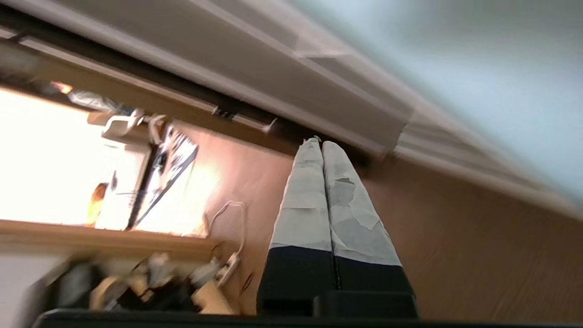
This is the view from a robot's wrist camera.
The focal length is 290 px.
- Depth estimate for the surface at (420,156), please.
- 89.2 centimetres.
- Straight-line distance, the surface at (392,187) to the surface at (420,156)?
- 17.2 centimetres.
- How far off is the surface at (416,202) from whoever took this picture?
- 93.4 centimetres.
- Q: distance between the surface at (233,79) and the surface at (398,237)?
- 70.6 centimetres.
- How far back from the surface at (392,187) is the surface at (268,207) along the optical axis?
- 58.2 centimetres.
